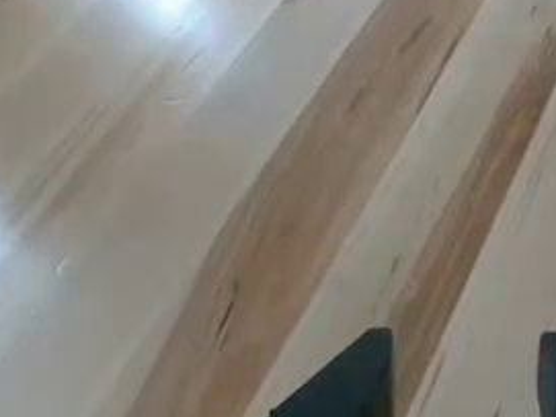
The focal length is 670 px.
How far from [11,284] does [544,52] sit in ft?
0.711

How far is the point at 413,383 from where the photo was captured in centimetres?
18.9

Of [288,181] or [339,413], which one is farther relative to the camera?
[288,181]

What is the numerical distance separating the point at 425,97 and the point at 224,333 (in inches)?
4.65

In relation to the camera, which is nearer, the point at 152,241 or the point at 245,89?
the point at 152,241

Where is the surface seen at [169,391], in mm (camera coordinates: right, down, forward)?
(-32, 56, 210)

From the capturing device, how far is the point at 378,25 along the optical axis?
11.39 inches

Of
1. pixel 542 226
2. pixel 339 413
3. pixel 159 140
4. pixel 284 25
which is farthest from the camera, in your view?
pixel 284 25

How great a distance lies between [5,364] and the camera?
23.2 centimetres

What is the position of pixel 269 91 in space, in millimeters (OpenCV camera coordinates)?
(-2, -47, 280)

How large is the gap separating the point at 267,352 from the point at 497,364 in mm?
71

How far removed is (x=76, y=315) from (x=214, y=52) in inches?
5.11

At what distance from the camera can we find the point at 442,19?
282 mm

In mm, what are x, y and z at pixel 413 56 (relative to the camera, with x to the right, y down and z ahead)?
(56, -63, 273)

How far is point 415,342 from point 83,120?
0.570ft

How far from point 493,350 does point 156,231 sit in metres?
0.127

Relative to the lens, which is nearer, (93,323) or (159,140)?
(93,323)

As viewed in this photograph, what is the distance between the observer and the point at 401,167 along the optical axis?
239mm

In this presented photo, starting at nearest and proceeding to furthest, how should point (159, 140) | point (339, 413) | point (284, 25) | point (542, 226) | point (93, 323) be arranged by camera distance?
point (339, 413) < point (542, 226) < point (93, 323) < point (159, 140) < point (284, 25)

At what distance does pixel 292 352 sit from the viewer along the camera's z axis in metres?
0.206

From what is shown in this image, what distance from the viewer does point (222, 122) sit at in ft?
0.906

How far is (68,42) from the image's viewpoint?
0.333 m

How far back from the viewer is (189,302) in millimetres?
227
